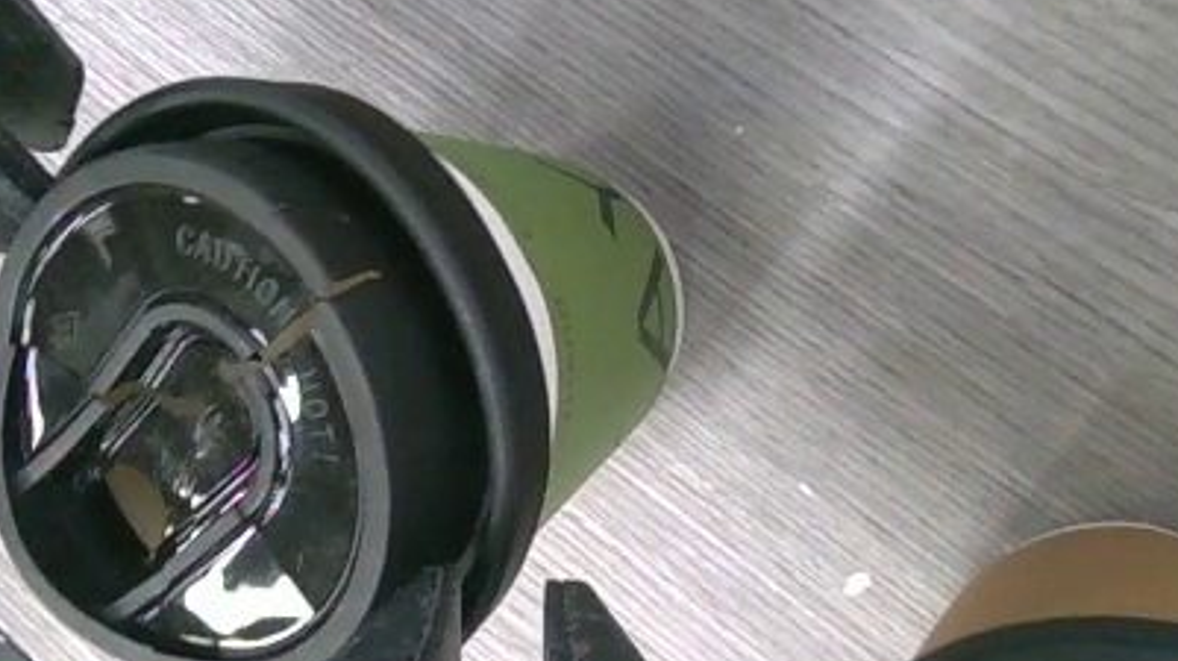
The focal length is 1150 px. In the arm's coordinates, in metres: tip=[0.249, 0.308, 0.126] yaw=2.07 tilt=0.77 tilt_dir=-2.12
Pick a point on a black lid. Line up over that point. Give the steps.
Black lid: at (236, 418)
Going straight down, the gripper lands at: (729, 449)
Error right in the image ≈ -0.030 m
Error up in the image ≈ 0.023 m
Image right, in the arm's axes = (cos(yaw), sin(yaw)) = (cos(2.07), sin(2.07)) = (-0.479, 0.878)
Image up, in the arm's axes = (-sin(yaw), cos(yaw)) = (-0.878, -0.479)
Move = error right × image right + error up × image up = -0.030 × (-0.479, 0.878) + 0.023 × (-0.878, -0.479) = (-0.006, -0.037) m
New position = tip + move = (0.249, 0.308) + (-0.006, -0.037) = (0.243, 0.271) m
Distance to move = √((-0.006)² + (-0.037)²) = 0.037 m
Lined up before the move (within 0.02 m)? 0.037 ≥ 0.02, so no
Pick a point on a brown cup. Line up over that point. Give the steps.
Brown cup: at (1097, 571)
Going straight down, the gripper lands at: (729, 449)
Error right in the image ≈ 0.072 m
Error up in the image ≈ -0.003 m
Image right, in the arm's axes = (cos(yaw), sin(yaw)) = (cos(2.07), sin(2.07)) = (-0.479, 0.878)
Image up, in the arm's axes = (-sin(yaw), cos(yaw)) = (-0.878, -0.479)
Move = error right × image right + error up × image up = 0.072 × (-0.479, 0.878) + (-0.003) × (-0.878, -0.479) = (-0.032, 0.065) m
New position = tip + move = (0.249, 0.308) + (-0.032, 0.065) = (0.217, 0.373) m
Distance to move = √((-0.032)² + 0.065²) = 0.072 m
Lined up before the move (within 0.02 m)? 0.072 ≥ 0.02, so no
